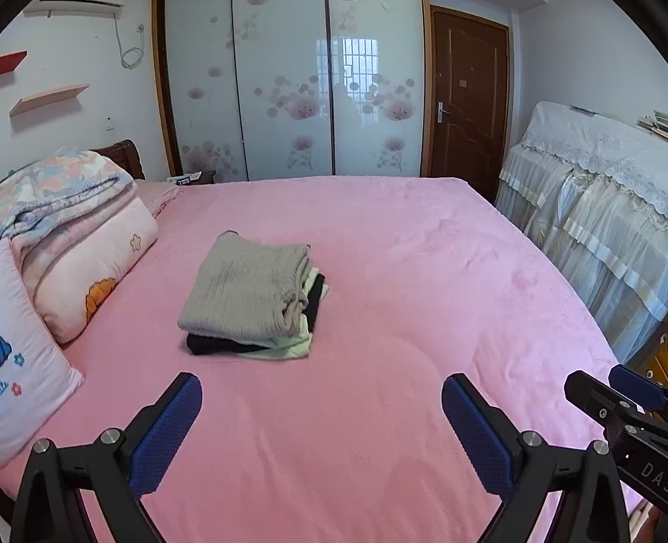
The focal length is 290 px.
| the grey knit garment seen at column 244, row 291 to the pink bed seen at column 367, row 445 straight line | 40.1 centimeters |
| estimated depth of the pink bed seen at column 367, row 445 | 39.2 centimeters |
| distance the wardrobe seen at column 292, row 79 to the point at column 483, row 228 | 172.8 centimeters |
| distance from the point at column 211, row 149 to the point at column 253, row 185 | 98.6 centimeters |
| the wardrobe seen at column 292, row 79 depth estimate | 180.1 centimeters |
| proximity winner the point at column 253, row 185 vs the grey knit garment seen at column 244, row 291 | the grey knit garment seen at column 244, row 291 |
| depth gap the point at column 187, row 139 vs the point at column 246, row 428 | 163.8 centimeters |
